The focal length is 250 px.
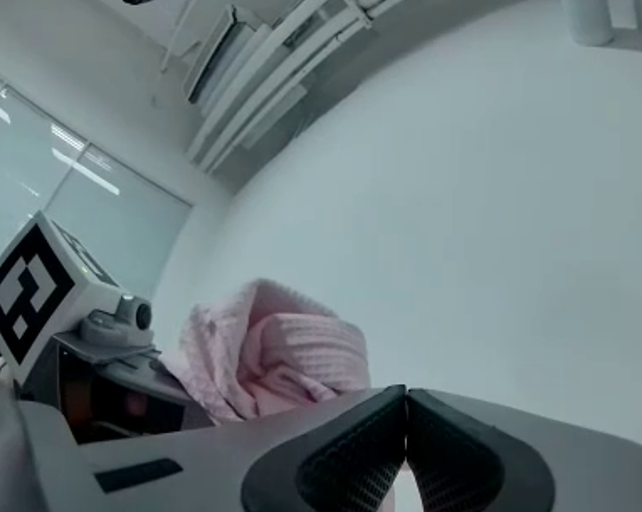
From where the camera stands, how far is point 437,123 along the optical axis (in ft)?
2.089

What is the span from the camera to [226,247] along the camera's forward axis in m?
1.775

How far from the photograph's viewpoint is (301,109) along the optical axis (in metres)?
2.027

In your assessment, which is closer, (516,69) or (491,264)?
(491,264)

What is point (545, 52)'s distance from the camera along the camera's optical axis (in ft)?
1.414

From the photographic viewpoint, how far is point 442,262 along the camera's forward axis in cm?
41.9

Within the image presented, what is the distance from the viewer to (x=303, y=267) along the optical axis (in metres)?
0.812

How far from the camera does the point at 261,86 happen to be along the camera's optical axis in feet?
5.292

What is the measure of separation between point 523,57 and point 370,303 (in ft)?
2.809

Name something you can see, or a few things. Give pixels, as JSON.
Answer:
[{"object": "cloth", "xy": [271, 344]}]

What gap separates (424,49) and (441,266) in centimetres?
129.2

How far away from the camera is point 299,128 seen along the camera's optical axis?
193.4cm

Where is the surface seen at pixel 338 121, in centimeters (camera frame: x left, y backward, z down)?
(-6.1, -129.5, -71.5)

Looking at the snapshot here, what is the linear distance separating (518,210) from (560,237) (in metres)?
0.093

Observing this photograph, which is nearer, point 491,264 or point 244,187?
point 491,264

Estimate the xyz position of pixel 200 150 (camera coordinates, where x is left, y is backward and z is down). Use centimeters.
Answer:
(110.6, -225.7, -91.9)

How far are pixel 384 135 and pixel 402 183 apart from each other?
0.325 meters

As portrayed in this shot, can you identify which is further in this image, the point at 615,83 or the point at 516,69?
the point at 516,69
